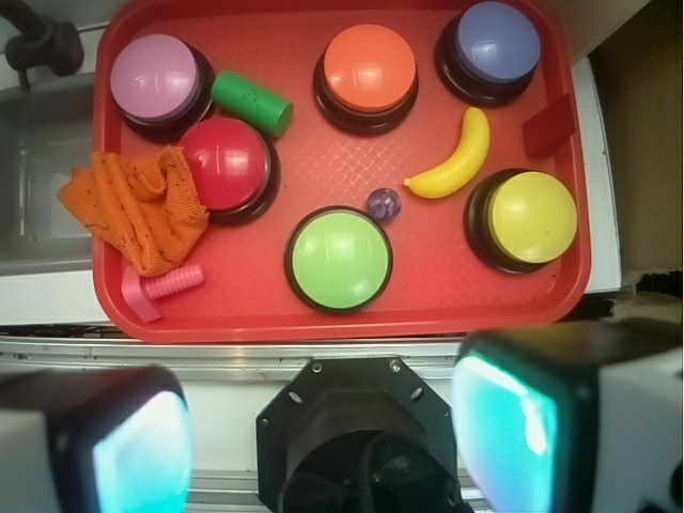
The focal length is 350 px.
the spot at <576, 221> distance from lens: 26.9 centimeters
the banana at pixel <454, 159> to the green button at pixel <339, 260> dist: 12.4 centimeters
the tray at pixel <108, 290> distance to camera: 27.4 centimeters
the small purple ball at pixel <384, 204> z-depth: 27.1 centimeters
